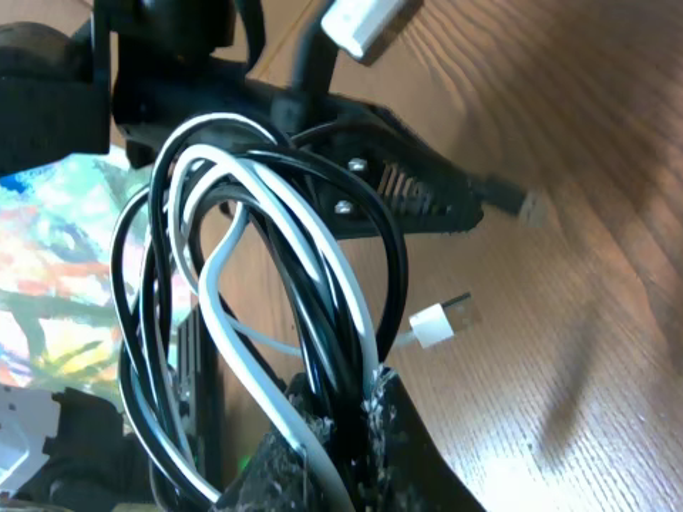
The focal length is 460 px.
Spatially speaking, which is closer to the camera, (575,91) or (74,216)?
(575,91)

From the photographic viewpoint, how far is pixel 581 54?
0.30m

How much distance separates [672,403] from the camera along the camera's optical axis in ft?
0.67

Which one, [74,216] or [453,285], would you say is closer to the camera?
[453,285]

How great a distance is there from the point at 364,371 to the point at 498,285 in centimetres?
21.7

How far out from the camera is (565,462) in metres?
0.23

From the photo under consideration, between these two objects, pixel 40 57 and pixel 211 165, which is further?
pixel 40 57

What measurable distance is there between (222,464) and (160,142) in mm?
349

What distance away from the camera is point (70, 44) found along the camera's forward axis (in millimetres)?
224

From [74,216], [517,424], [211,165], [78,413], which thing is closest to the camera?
[211,165]

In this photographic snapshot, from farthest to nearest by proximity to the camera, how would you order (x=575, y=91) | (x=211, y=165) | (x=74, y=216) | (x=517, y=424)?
1. (x=74, y=216)
2. (x=575, y=91)
3. (x=517, y=424)
4. (x=211, y=165)

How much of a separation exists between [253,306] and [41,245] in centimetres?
65.8

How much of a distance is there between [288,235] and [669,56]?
10.65 inches

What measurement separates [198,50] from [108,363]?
47.88 inches

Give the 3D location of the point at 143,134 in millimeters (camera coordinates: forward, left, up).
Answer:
(246, 107, 66)

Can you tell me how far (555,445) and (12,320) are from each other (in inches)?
47.25

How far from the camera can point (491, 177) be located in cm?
32.3

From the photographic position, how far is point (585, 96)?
0.943 ft

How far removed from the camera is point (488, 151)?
333 mm

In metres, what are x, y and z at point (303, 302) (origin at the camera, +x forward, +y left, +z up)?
(0.097, 0.008, -0.010)

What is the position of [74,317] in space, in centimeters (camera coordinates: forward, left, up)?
(109.2, 64.2, -14.9)

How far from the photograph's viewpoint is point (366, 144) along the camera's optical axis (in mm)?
205

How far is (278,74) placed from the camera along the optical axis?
2.317 ft
